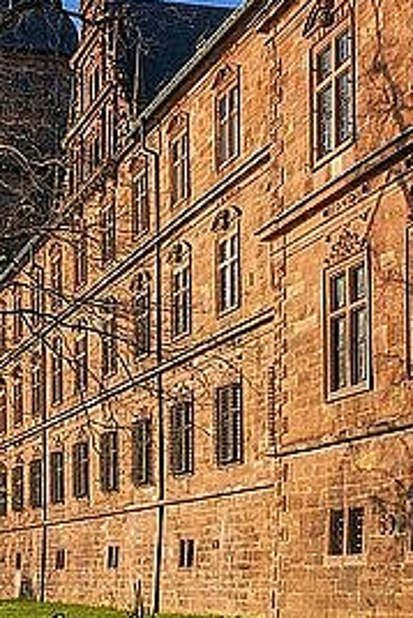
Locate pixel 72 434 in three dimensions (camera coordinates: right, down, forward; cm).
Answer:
(-384, 360, 5202)

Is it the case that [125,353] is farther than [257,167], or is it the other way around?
[125,353]

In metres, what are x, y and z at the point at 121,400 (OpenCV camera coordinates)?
(-2.17, 2.30, 45.98)

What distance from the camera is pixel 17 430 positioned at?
6087cm

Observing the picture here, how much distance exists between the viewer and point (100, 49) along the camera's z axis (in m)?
48.2

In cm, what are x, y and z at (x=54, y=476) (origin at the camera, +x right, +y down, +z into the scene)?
(-457, 500, 5444)

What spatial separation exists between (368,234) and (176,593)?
55.5 feet

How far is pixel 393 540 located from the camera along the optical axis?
22956 millimetres

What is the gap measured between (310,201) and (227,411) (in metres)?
10.7

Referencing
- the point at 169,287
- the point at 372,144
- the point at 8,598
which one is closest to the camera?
the point at 372,144

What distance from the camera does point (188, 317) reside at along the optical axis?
39.9 meters

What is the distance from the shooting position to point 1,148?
76.6ft

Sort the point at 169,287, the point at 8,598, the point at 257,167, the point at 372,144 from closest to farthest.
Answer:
the point at 372,144, the point at 257,167, the point at 169,287, the point at 8,598

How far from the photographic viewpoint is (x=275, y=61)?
29181mm

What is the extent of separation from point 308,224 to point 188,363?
12.9m

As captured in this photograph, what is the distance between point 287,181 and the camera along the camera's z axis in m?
28.5

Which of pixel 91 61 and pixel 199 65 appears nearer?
pixel 199 65

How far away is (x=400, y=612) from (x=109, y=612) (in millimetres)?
18189

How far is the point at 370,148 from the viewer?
2427 cm

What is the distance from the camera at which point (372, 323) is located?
2413 centimetres

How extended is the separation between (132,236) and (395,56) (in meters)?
21.5

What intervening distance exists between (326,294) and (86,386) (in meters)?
24.2

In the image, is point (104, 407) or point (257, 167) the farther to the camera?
point (104, 407)
